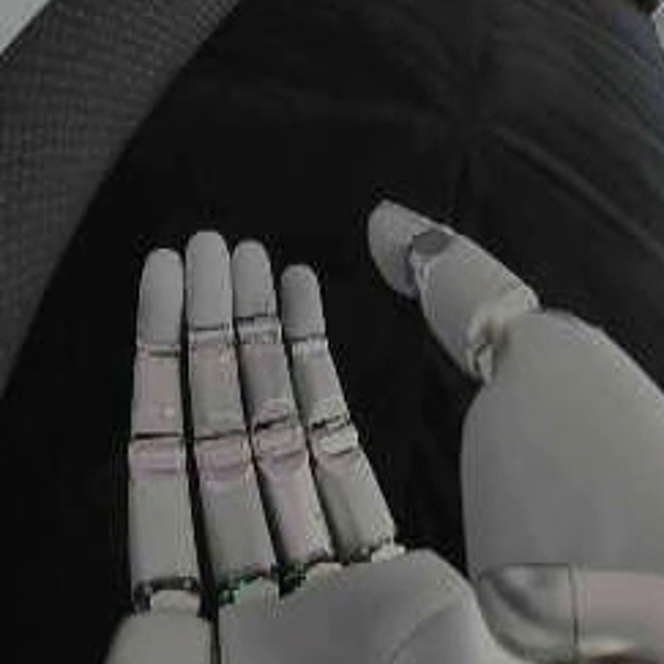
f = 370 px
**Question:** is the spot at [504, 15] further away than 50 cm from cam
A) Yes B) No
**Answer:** A) Yes

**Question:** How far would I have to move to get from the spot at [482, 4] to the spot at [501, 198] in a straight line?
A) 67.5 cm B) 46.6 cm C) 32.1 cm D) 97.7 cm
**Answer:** A) 67.5 cm

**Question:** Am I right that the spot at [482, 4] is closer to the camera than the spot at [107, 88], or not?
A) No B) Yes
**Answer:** A) No

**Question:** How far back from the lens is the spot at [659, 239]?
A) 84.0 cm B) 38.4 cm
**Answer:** A) 84.0 cm

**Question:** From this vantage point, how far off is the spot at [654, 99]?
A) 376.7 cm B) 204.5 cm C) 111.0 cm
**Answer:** C) 111.0 cm

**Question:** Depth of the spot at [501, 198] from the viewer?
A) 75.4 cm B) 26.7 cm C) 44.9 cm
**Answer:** A) 75.4 cm

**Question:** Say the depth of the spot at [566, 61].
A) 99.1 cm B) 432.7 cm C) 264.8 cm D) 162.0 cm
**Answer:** A) 99.1 cm

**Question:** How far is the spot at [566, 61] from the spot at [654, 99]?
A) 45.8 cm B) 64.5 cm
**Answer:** B) 64.5 cm

